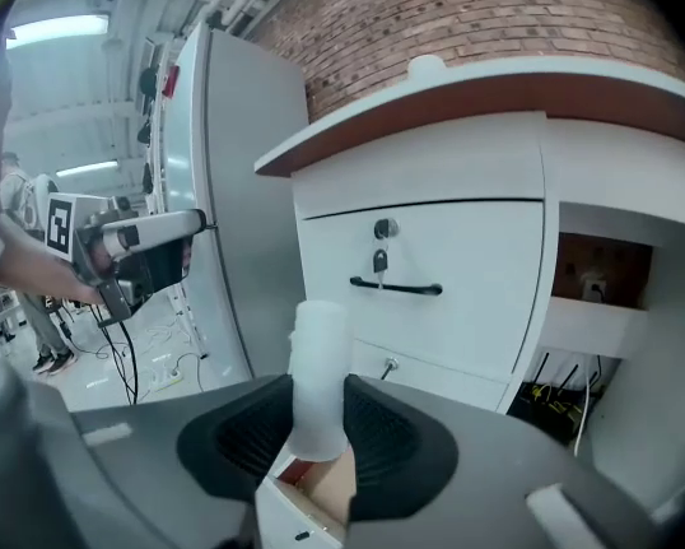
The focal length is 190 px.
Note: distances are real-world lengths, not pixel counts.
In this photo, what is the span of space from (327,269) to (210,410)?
10.30 inches

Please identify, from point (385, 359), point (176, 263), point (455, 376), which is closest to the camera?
point (176, 263)

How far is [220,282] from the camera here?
533 mm

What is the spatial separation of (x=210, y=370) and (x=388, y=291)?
108.9cm

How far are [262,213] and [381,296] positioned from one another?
0.574 metres

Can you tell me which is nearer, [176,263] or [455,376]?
[176,263]

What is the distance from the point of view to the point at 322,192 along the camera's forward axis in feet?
0.891

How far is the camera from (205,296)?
589mm

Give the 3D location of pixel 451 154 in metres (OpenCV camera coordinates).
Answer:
(0.109, -0.118, 0.165)

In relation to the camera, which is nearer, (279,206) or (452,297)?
(452,297)

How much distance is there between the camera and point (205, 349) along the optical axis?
2.936 feet

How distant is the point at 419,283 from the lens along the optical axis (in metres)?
0.219

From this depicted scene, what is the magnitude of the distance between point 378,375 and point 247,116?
2.857 ft

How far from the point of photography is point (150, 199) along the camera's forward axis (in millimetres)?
1135

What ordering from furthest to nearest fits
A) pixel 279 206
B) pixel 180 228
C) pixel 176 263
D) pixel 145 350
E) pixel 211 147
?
pixel 145 350 > pixel 279 206 > pixel 211 147 > pixel 176 263 > pixel 180 228

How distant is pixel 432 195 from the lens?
0.188 metres

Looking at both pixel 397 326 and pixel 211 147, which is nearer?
pixel 397 326

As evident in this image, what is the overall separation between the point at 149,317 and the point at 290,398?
233.0 centimetres

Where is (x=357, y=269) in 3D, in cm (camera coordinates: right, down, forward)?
(2.1, -0.7, 27.0)

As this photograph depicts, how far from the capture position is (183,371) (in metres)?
0.792

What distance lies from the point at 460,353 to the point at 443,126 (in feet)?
0.805

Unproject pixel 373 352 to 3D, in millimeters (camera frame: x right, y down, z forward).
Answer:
(50, 120, 286)

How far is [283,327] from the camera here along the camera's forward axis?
2.503 ft
